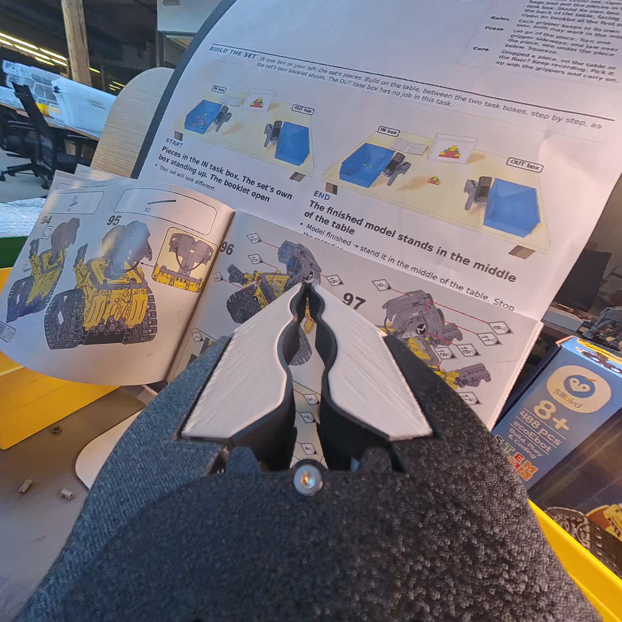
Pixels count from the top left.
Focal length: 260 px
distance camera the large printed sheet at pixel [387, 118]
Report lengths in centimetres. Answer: 15.6 cm
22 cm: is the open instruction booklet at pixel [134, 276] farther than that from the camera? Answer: no
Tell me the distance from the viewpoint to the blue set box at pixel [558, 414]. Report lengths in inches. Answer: 10.7 in
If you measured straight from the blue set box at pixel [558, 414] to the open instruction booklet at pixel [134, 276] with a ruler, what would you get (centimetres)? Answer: 40.2 cm
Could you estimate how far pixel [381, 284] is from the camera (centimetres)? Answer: 14.4 cm
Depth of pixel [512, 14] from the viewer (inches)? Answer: 6.0 in
